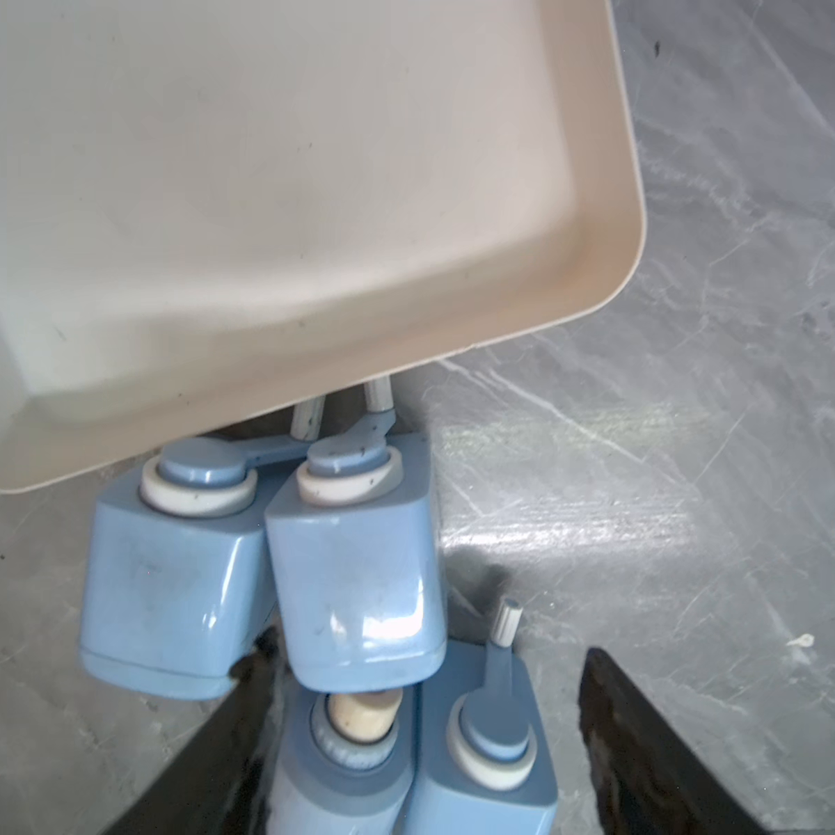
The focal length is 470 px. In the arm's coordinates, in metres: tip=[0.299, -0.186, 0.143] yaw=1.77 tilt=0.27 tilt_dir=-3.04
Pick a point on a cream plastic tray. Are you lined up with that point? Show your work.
Cream plastic tray: at (167, 216)
Going straight down, the gripper lands at: (434, 547)
Gap right in the picture ≈ -0.108 m
Gap up in the picture ≈ 0.103 m
Picture right, in the arm's axes = (cos(yaw), sin(yaw)) = (cos(1.77), sin(1.77)) = (-0.198, 0.980)
Picture up, in the arm's axes = (-sin(yaw), cos(yaw)) = (-0.980, -0.198)
Move = gap right · picture right + gap up · picture up = -0.108 · (-0.198, 0.980) + 0.103 · (-0.980, -0.198) = (-0.080, -0.126) m
Target = tip + move = (0.299, -0.186) + (-0.080, -0.126) = (0.219, -0.312) m
Length of the move = √((-0.080)² + (-0.126)²) = 0.149 m
Lined up (within 0.02 m)? 0.149 ≥ 0.02, so no
